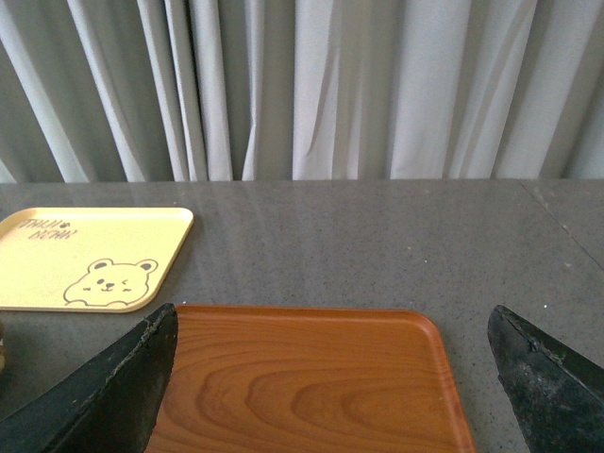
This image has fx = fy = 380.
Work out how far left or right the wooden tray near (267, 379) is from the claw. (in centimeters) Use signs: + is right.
-4.1
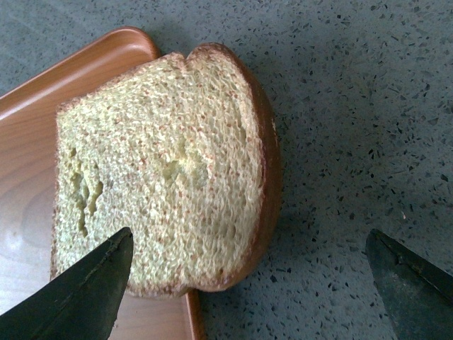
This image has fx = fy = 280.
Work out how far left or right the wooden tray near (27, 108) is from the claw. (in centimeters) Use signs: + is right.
-17.1
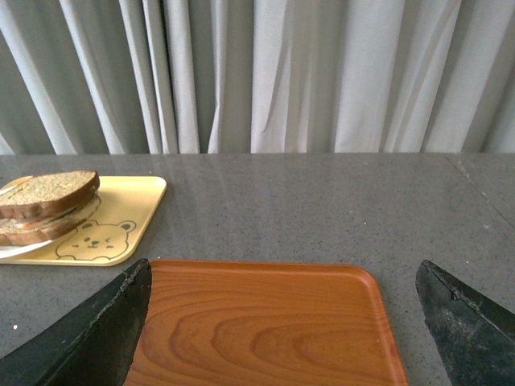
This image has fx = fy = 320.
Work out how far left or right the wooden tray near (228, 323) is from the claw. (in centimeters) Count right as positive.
-4.1
